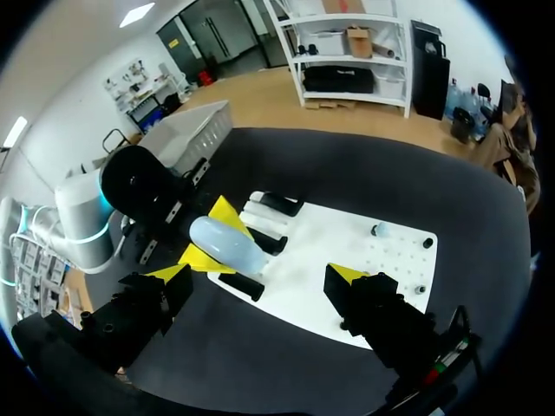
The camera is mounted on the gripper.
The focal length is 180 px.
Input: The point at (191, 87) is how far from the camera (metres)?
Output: 3.782
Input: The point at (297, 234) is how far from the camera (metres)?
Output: 0.241
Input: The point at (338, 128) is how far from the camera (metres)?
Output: 1.438
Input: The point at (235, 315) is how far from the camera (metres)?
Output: 0.207
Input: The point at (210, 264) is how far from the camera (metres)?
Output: 0.128
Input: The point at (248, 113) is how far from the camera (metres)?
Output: 2.063
